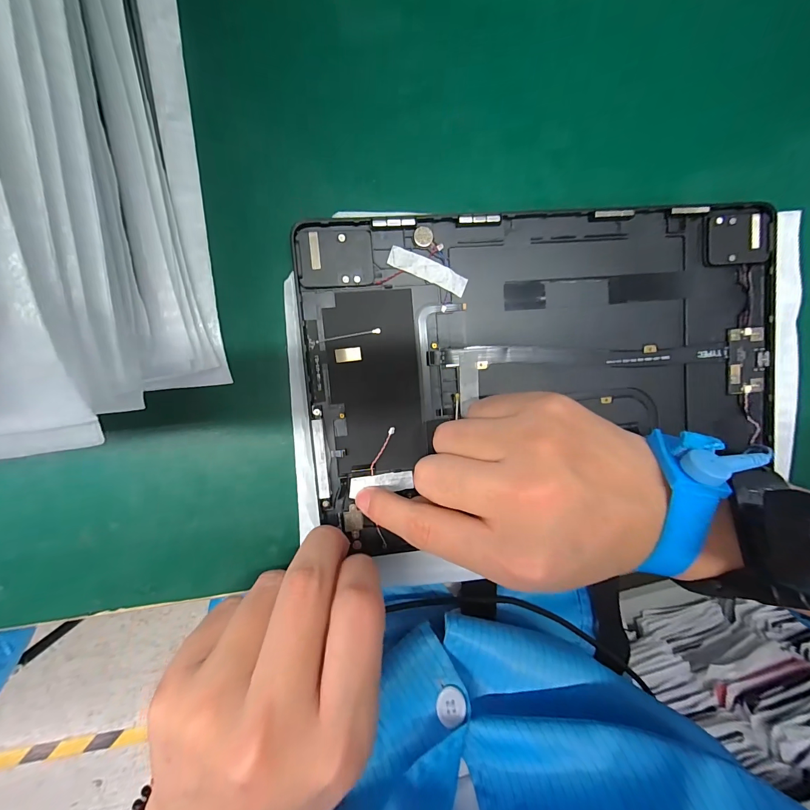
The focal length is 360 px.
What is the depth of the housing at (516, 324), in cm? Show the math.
Edges: (301, 373), (775, 373)
Real span ≈ 25.1 cm
Span in the image = 775 - 301 = 474 px
Depth = focal length · real span / span in the image = 360 · 25.1 / 474 = 19.1 cm
